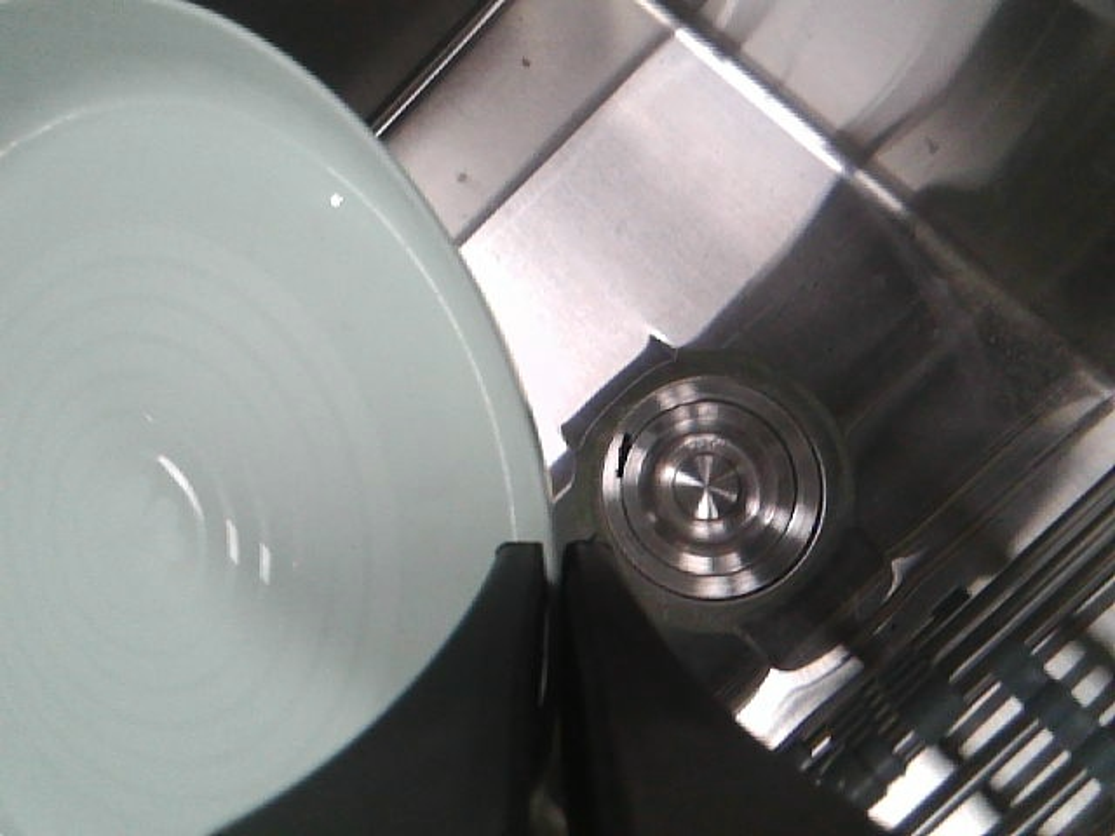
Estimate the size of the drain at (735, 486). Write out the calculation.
Real span ≈ 11.3 cm
Edge pixels: (600, 486), (833, 486)
Span in pixels = 833 − 600 = 233 px
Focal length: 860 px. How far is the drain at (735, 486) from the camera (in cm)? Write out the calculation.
Distance = focal length × real span ÷ span in pixels = 860 × 11.3 ÷ 233 = 41.7 cm
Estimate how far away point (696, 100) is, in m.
0.461
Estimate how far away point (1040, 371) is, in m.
0.406
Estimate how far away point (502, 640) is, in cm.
8.8
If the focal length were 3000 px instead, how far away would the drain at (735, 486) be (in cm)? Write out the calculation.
Distance = focal length × real span ÷ span in pixels = 3000 × 11.3 ÷ 233 = 145.5 cm
